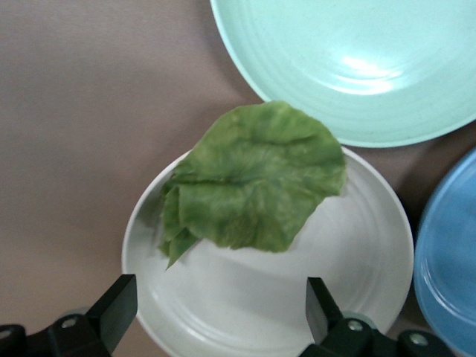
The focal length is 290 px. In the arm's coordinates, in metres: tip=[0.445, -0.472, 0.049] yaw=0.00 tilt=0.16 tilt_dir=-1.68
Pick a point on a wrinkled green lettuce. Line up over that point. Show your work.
Wrinkled green lettuce: pixel (247, 189)
Where the gripper would land: (227, 250)
Error right in the image ~ 0.015 m
Error up in the image ~ 0.050 m
Image right, in the arm's axes = (cos(yaw), sin(yaw)) = (cos(0.00), sin(0.00)) = (1.000, 0.000)
Image up, in the arm's axes = (-sin(yaw), cos(yaw)) = (0.000, 1.000)
Move = error right * image right + error up * image up = 0.015 * (1.000, 0.000) + 0.050 * (0.000, 1.000) = (0.015, 0.050) m
Target = tip + move = (0.445, -0.472) + (0.015, 0.050) = (0.460, -0.422) m
Distance to move = sqrt(0.015**2 + 0.050**2) = 0.052 m
Lined up before the move (within 0.02 m)? 0.052 >= 0.02, so no
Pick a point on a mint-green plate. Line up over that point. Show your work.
Mint-green plate: pixel (381, 70)
Where the gripper would land: (227, 250)
Error right in the image ~ 0.098 m
Error up in the image ~ 0.122 m
Image right, in the arm's axes = (cos(yaw), sin(yaw)) = (cos(0.00), sin(0.00)) = (1.000, 0.000)
Image up, in the arm's axes = (-sin(yaw), cos(yaw)) = (0.000, 1.000)
Move = error right * image right + error up * image up = 0.098 * (1.000, 0.000) + 0.122 * (0.000, 1.000) = (0.098, 0.122) m
Target = tip + move = (0.445, -0.472) + (0.098, 0.122) = (0.543, -0.350) m
Distance to move = sqrt(0.098**2 + 0.122**2) = 0.156 m
Lined up before the move (within 0.02 m)? 0.156 >= 0.02, so no
